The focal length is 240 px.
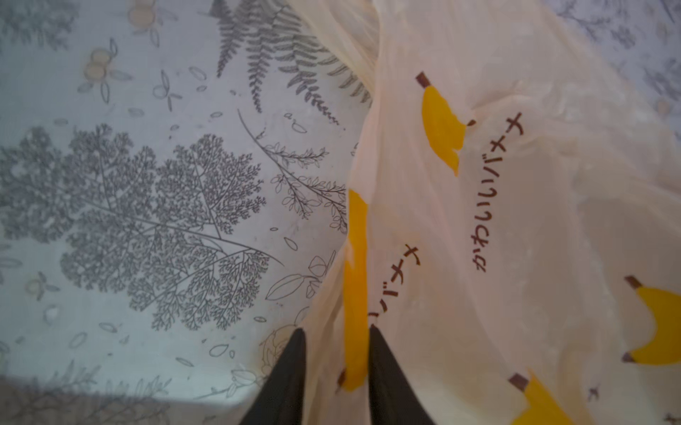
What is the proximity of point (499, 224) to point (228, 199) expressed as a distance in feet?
0.505

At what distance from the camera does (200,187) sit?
0.397ft

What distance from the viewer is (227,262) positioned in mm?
119

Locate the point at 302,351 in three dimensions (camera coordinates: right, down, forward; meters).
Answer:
(-0.012, 0.047, 0.083)

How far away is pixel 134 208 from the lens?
0.378 ft

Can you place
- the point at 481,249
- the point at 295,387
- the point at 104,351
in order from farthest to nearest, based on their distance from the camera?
the point at 481,249 → the point at 104,351 → the point at 295,387

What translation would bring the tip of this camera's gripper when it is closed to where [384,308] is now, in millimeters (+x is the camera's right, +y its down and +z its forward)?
(25, -2, 28)

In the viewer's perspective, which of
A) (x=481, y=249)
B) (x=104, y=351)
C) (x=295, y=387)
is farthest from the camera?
(x=481, y=249)

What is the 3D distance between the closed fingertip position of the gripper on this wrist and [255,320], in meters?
0.045

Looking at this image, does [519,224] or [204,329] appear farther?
[519,224]

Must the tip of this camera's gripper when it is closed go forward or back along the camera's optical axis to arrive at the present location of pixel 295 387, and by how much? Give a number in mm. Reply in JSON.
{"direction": "back", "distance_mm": 23}

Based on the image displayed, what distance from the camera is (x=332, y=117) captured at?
0.448ft

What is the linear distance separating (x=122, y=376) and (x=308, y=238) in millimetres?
100

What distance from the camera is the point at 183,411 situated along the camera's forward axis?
108 mm

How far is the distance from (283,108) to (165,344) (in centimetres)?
12.4

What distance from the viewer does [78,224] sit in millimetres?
111

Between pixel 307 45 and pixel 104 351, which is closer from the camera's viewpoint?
pixel 104 351

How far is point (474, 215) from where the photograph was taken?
0.140 meters

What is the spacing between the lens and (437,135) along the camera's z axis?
0.462ft

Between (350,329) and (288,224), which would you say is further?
(288,224)

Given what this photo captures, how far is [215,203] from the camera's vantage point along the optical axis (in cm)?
12.1

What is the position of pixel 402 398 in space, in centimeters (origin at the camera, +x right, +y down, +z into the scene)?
(1.7, 4.6, 6.1)

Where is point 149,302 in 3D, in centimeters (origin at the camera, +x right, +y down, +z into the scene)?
(-8.8, 4.2, 11.1)

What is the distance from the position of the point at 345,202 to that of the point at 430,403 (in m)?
0.106

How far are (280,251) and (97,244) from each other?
84 millimetres

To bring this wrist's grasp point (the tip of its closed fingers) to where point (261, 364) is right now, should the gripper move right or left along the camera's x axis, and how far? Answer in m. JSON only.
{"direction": "left", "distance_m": 0.036}
